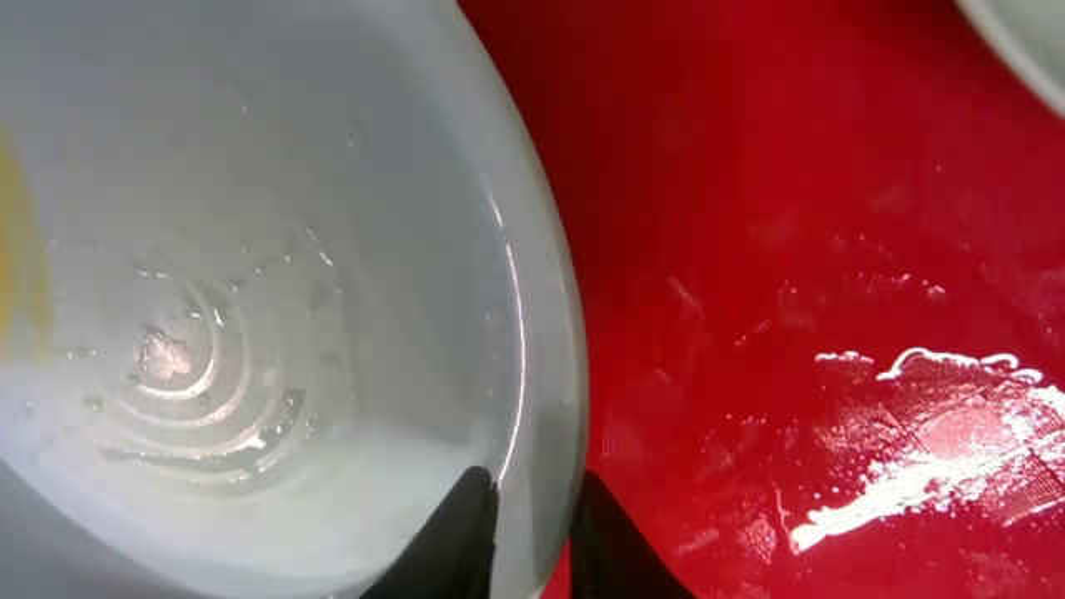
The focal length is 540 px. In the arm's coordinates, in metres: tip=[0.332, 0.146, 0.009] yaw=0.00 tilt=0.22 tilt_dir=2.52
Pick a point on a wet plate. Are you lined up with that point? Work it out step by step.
Wet plate: pixel (250, 300)
Going straight down, the gripper lands at: (534, 467)
Error right in the image ≈ -0.059 m
Error up in the image ≈ 0.029 m
Image right, in the arm's axes = (cos(yaw), sin(yaw)) = (cos(0.00), sin(0.00)) = (1.000, 0.000)
Image up, in the arm's axes = (-sin(yaw), cos(yaw)) = (0.000, 1.000)
Move = error right · image right + error up · image up = -0.059 · (1.000, 0.000) + 0.029 · (0.000, 1.000) = (-0.059, 0.029) m
Target = tip + move = (0.332, 0.146) + (-0.059, 0.029) = (0.273, 0.175) m
Distance to move = √((-0.059)² + 0.029²) = 0.066 m
Lined up (within 0.02 m)? 0.066 ≥ 0.02, so no
